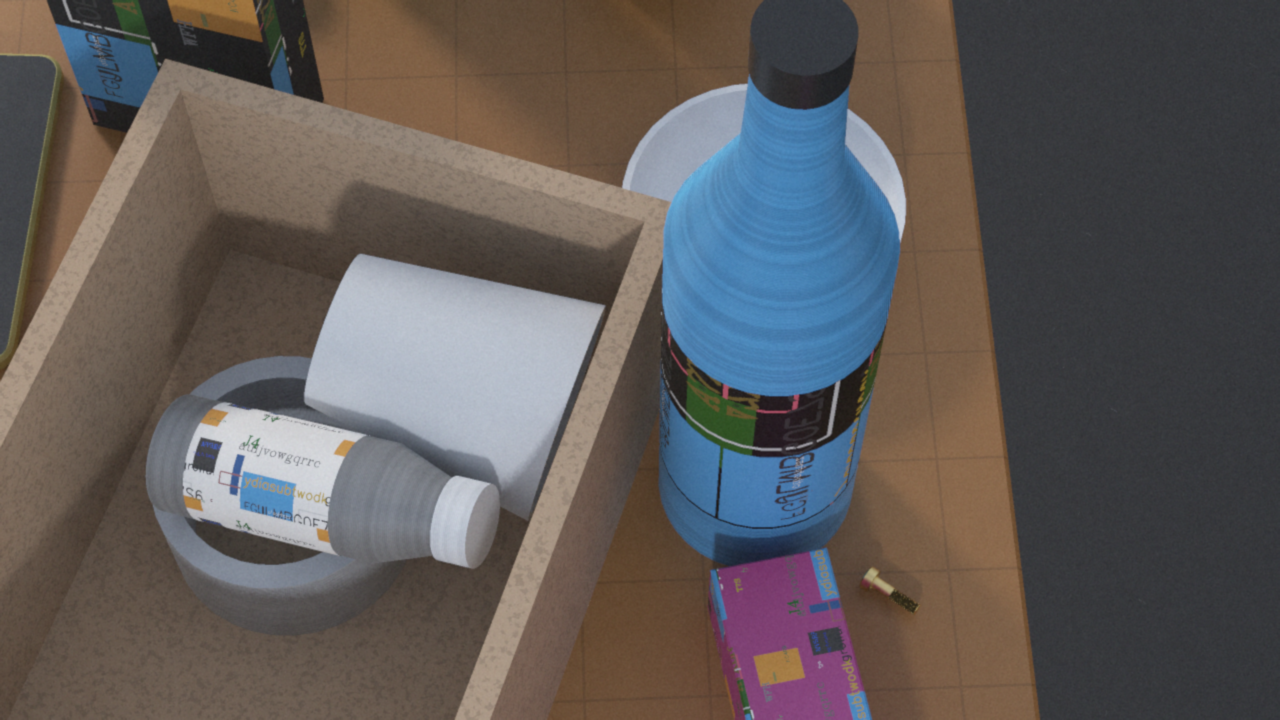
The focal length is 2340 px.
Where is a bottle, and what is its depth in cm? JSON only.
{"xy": [315, 486], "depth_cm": 80.5}
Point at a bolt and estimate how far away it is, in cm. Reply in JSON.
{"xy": [887, 590], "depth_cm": 88.6}
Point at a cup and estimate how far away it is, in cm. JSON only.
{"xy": [455, 370], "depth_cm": 81.2}
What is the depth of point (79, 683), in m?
0.87
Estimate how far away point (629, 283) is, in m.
0.82
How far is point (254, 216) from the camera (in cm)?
92.5
